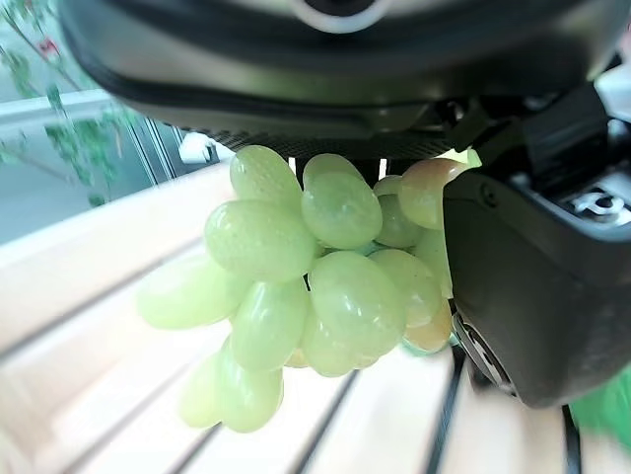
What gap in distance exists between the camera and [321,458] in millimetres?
186

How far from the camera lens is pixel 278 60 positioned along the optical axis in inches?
1.79

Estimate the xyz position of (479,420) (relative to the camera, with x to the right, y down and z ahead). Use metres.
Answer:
(0.094, 0.110, 0.187)

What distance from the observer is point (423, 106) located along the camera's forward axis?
0.175 ft

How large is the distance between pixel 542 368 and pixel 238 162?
3.51 inches

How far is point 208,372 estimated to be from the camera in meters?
0.088

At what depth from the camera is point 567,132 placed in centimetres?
4.9

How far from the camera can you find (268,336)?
0.258 feet

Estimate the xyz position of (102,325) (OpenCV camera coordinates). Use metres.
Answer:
(-0.198, 0.069, 0.259)

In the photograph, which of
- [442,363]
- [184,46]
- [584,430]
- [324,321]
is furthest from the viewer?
[442,363]

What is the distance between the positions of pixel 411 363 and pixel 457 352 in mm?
37

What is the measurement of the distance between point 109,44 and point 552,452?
244 millimetres

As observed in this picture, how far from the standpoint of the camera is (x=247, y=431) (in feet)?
0.278

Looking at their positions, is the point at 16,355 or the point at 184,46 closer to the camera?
the point at 184,46

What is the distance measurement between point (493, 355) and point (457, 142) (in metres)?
0.054

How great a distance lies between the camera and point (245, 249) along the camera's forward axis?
74 mm

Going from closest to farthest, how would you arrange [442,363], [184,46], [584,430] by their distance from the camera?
[184,46], [584,430], [442,363]

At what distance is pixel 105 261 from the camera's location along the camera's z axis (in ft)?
0.846

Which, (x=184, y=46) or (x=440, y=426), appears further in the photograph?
(x=440, y=426)

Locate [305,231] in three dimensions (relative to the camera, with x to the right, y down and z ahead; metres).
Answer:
(-0.007, -0.004, 0.080)

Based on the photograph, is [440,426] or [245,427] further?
[440,426]

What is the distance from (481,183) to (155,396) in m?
0.299

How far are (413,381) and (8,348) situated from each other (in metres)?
0.292
